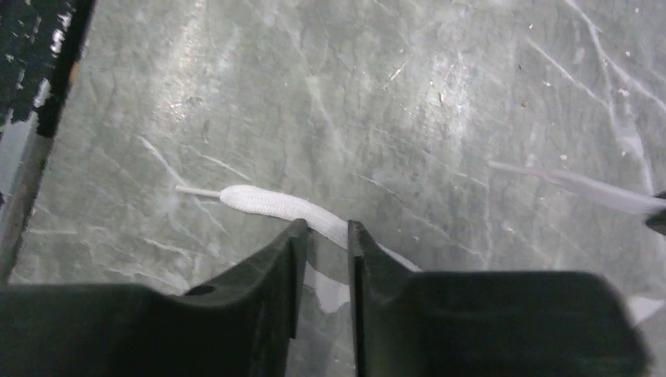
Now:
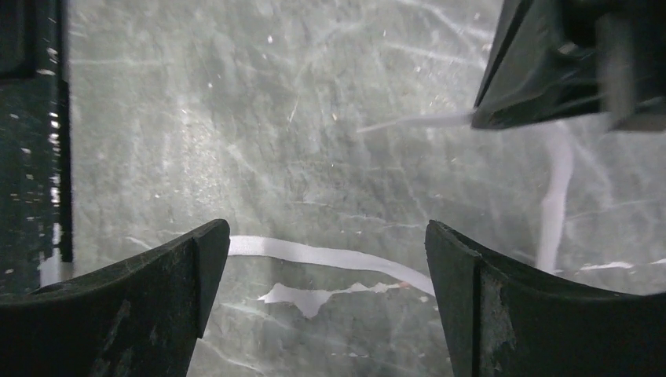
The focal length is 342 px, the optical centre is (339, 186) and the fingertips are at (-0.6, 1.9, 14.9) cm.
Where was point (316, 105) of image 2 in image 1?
[427, 74]
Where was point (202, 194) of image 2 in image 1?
[254, 121]
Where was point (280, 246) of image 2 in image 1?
[328, 221]
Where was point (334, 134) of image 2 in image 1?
[434, 117]
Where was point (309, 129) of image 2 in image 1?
[409, 99]
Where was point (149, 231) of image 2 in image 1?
[171, 140]
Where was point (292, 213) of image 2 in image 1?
[353, 187]
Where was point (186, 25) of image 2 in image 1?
out of view
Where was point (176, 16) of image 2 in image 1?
out of view
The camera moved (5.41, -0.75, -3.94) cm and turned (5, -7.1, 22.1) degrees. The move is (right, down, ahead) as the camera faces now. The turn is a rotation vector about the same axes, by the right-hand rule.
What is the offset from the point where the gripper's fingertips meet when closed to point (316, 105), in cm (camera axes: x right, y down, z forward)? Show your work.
In image 1: (427, 74)
Lens distortion: small
Corrected for the turn = (427, 74) rotated by (-5, 7.1, -22.1) degrees = (426, 70)
Parallax in x = 426 - 316 = 110 px
Pixels from centre = 426 - 339 = 87 px
Depth = (focal length * move right - pixels from centre * move ahead) / parallax = (342 * 5.41 - 87 * (-3.94)) / 110 = (1850.22 - (-342.78)) / 110 = 2193 / 110 = 19.9 cm
Right of the camera = (x - centre x) * depth / focal length = (316 - 339) * 19.9 / 342 = -1.3 cm
Down from the camera = (y - centre y) * depth / focal length = (105 - 186) * 19.9 / 342 = -4.7 cm
Offset = (right, down, depth) - fingertips = (-1.3, -4.7, 19.9) - (-0.6, 1.9, 14.9) = (-0.7, -6.6, 5.0) cm
Is that point where the fingertips would close? no
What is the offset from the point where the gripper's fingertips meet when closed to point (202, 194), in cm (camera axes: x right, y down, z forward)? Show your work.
In image 1: (254, 121)
Lens distortion: small
Corrected for the turn = (254, 121) rotated by (-5, 7.1, -22.1) degrees = (286, 179)
Parallax in x = 286 - 202 = 84 px
Pixels from centre = 286 - 339 = -53 px
Depth = (focal length * move right - pixels from centre * move ahead) / parallax = (342 * 5.41 - (-53) * (-3.94)) / 84 = (1850.22 - 208.82) / 84 = 1641.4 / 84 = 19.5 cm
Right of the camera = (x - centre x) * depth / focal length = (202 - 339) * 19.5 / 342 = -7.8 cm
Down from the camera = (y - centre y) * depth / focal length = (194 - 186) * 19.5 / 342 = 0.5 cm
Offset = (right, down, depth) - fingertips = (-7.8, 0.5, 19.5) - (-0.6, 1.9, 14.9) = (-7.2, -1.4, 4.6) cm
Is that point where the fingertips would close? no
